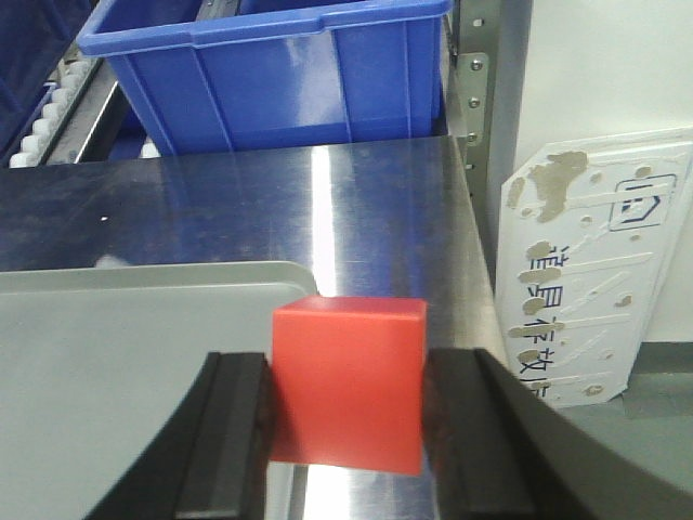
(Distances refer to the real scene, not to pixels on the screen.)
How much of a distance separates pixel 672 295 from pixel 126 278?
3.384 ft

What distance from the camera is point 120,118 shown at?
0.750m

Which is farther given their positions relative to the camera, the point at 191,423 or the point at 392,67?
the point at 392,67

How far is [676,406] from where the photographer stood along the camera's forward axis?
1203 mm

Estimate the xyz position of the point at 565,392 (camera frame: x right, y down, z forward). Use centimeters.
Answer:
(48.3, 33.5, 119.9)

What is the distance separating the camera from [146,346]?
0.393 m

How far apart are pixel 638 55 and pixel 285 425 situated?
0.803 meters

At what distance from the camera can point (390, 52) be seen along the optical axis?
53.1 centimetres

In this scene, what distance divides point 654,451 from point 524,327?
421 mm

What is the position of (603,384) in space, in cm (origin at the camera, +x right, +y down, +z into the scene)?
(56.3, 31.4, 119.2)

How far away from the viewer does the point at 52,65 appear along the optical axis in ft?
2.700

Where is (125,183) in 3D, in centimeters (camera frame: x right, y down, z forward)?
(-23.7, -6.2, 57.7)

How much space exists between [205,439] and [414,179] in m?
0.451

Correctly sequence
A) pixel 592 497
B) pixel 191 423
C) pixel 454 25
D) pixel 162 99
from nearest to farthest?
pixel 592 497
pixel 191 423
pixel 162 99
pixel 454 25

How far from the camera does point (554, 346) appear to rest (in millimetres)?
1092

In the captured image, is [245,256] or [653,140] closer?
[245,256]

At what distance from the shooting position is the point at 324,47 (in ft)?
1.724

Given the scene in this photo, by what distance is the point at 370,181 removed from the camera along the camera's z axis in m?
0.524

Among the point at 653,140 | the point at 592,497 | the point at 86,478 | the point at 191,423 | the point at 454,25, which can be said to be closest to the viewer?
the point at 592,497

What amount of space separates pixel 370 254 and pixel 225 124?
0.266m

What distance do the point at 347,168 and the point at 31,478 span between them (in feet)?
1.192

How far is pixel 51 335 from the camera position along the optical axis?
417 millimetres

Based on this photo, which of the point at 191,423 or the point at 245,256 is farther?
the point at 245,256
